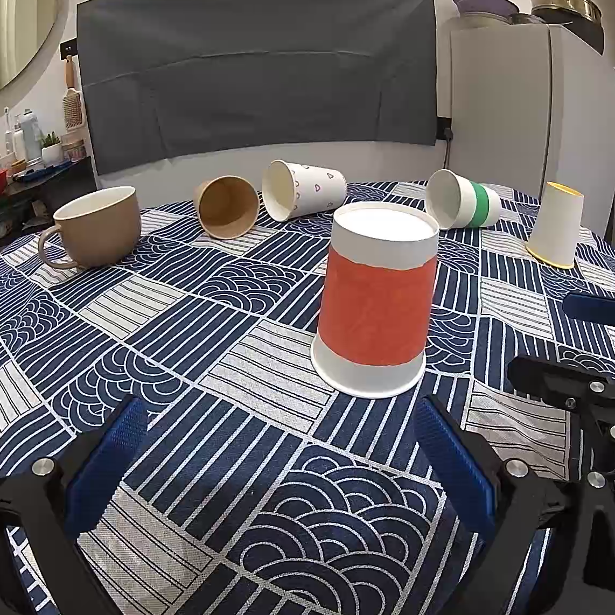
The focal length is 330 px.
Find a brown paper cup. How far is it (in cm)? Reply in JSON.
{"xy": [226, 214], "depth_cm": 38.4}
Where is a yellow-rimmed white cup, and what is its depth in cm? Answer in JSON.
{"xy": [554, 231], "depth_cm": 27.5}
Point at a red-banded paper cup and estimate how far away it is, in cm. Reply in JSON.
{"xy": [374, 304], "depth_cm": 14.8}
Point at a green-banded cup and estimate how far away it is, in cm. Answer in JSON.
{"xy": [463, 207], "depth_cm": 32.6}
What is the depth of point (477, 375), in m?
0.178
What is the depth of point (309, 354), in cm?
20.6
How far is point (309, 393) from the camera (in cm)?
18.0
